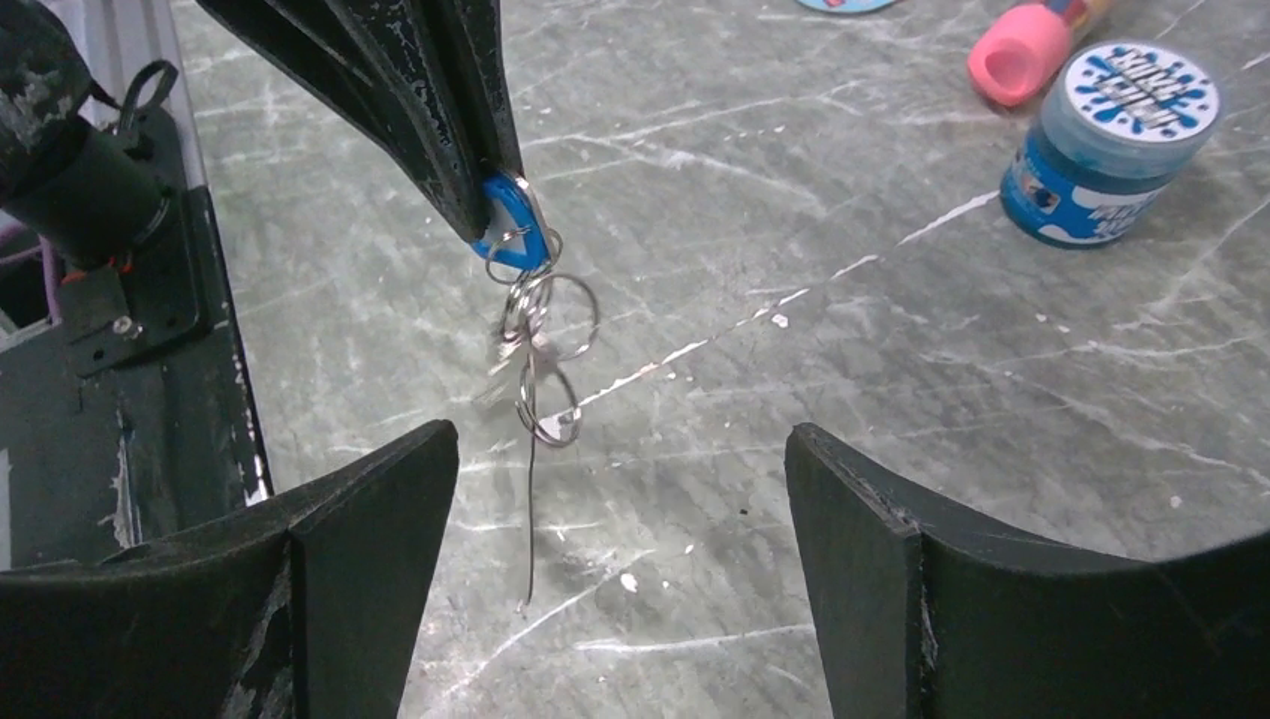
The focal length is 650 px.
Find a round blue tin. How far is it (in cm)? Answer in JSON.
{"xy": [1131, 111], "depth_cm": 26.8}
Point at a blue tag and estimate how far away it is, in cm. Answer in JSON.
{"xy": [521, 253], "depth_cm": 14.8}
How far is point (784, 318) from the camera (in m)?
0.32
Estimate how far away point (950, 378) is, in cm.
29.6
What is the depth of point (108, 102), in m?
0.44
